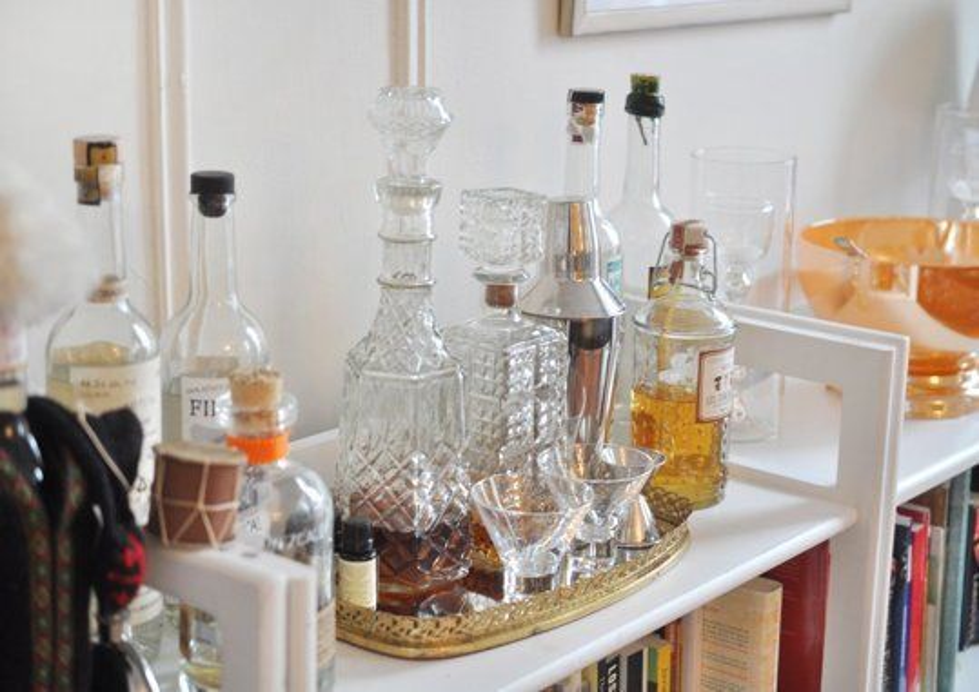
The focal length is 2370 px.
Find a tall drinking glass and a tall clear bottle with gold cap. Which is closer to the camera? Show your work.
Tall drinking glass: pixel (751, 257), depth ≈ 195.5 cm
Tall clear bottle with gold cap: pixel (109, 342), depth ≈ 135.8 cm
Depths: 135.8 < 195.5
Closer: tall clear bottle with gold cap
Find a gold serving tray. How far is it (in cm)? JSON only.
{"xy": [522, 612], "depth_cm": 145.5}
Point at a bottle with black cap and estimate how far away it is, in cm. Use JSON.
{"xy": [207, 320], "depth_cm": 147.7}
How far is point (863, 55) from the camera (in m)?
2.315
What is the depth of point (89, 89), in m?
1.521
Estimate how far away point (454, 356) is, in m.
1.573
